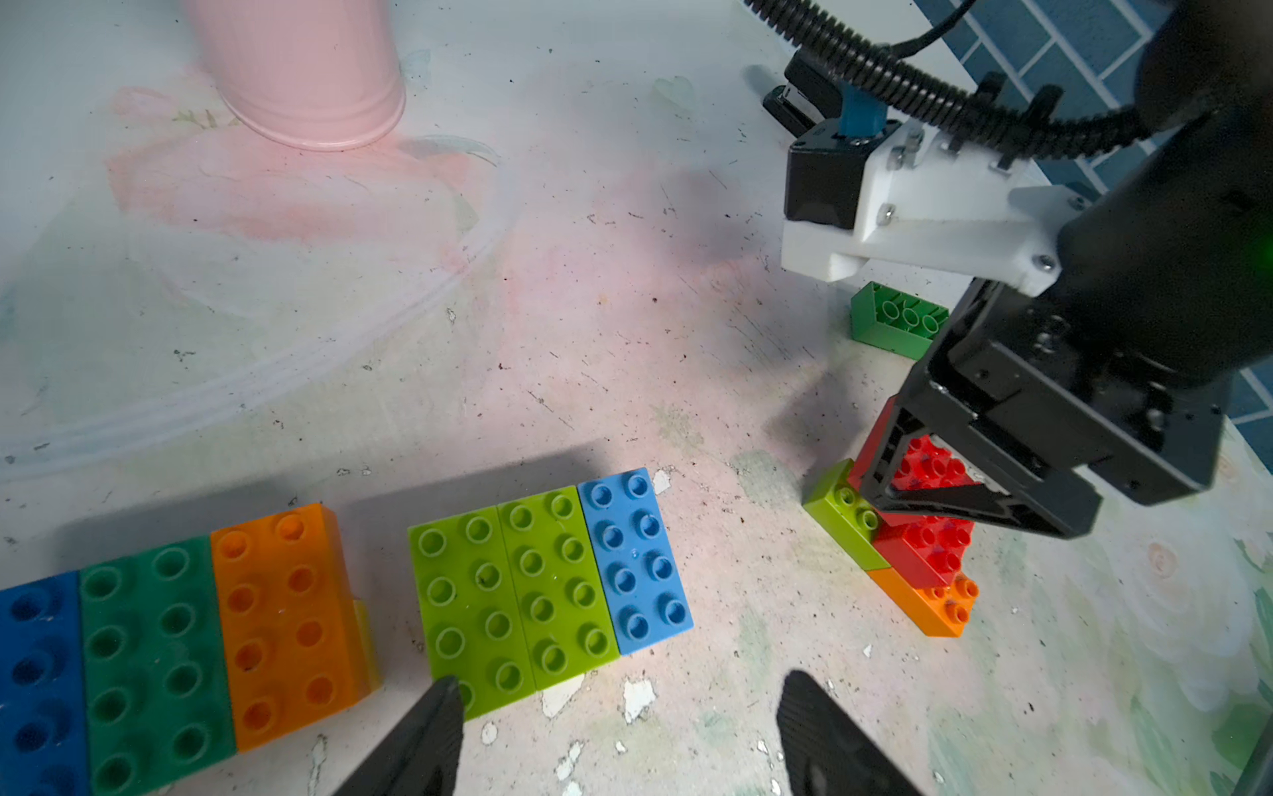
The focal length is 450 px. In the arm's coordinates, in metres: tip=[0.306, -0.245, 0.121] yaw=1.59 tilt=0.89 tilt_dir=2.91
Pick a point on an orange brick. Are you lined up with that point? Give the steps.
Orange brick: at (929, 605)
Going straight down, the gripper lands at: (564, 655)
Error right in the picture ~ 0.193 m
Error up in the picture ~ 0.016 m
Picture right, in the arm's axes = (cos(yaw), sin(yaw)) = (cos(1.59), sin(1.59)) = (-0.019, 1.000)
Picture up, in the arm's axes = (-sin(yaw), cos(yaw)) = (-1.000, -0.019)
Move = error right * picture right + error up * picture up = 0.193 * (-0.019, 1.000) + 0.016 * (-1.000, -0.019) = (-0.020, 0.193) m
New position = tip + move = (0.306, -0.245) + (-0.020, 0.193) = (0.286, -0.052) m
Length of the move = sqrt((-0.020)**2 + 0.193**2) = 0.194 m
Lined up (within 0.02 m)? 0.194 >= 0.02, so no
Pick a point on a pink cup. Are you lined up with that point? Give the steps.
Pink cup: at (303, 67)
Going straight down, the gripper lands at: (564, 655)
Error right in the picture ~ -0.134 m
Error up in the picture ~ 0.236 m
Picture right, in the arm's axes = (cos(yaw), sin(yaw)) = (cos(1.59), sin(1.59)) = (-0.019, 1.000)
Picture up, in the arm's axes = (-sin(yaw), cos(yaw)) = (-1.000, -0.019)
Move = error right * picture right + error up * picture up = -0.134 * (-0.019, 1.000) + 0.236 * (-1.000, -0.019) = (-0.233, -0.138) m
New position = tip + move = (0.306, -0.245) + (-0.233, -0.138) = (0.073, -0.383) m
Length of the move = sqrt((-0.233)**2 + (-0.138)**2) = 0.271 m
Lined up (within 0.02 m)? 0.271 >= 0.02, so no
